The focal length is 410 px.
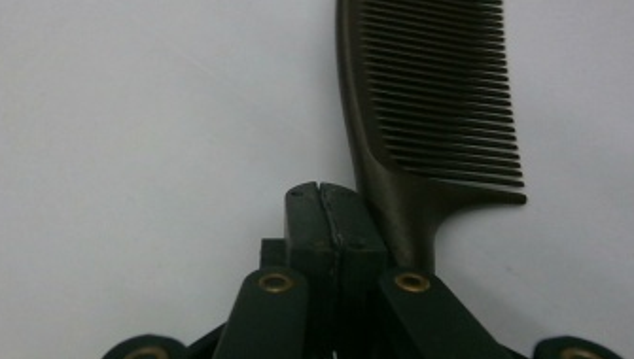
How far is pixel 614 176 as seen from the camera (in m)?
0.11

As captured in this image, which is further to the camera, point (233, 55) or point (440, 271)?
point (233, 55)

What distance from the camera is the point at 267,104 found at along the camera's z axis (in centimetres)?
12.7

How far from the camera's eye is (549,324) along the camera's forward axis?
0.341ft

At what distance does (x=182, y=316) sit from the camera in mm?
109

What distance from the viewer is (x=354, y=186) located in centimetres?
10.3

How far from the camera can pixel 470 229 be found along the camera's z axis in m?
0.11

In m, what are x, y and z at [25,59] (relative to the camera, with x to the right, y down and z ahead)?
(-0.104, -0.043, 0.140)

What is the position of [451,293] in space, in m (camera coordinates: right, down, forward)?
(0.021, 0.018, 0.066)

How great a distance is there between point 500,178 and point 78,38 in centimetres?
14.3

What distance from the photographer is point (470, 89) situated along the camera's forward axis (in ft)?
0.34

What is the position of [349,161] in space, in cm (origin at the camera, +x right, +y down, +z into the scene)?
(0.9, -0.5, 12.0)

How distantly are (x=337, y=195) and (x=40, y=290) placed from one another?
9.5 centimetres

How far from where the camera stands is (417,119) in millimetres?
100

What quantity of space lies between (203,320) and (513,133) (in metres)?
0.10

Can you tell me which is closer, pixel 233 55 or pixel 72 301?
pixel 72 301

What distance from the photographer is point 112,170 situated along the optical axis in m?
0.12

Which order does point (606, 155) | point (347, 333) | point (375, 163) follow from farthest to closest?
1. point (606, 155)
2. point (375, 163)
3. point (347, 333)

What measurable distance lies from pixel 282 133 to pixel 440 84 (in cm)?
4.6

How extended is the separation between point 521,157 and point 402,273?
60mm

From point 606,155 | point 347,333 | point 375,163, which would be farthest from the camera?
point 606,155

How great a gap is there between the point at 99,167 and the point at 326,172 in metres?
0.07
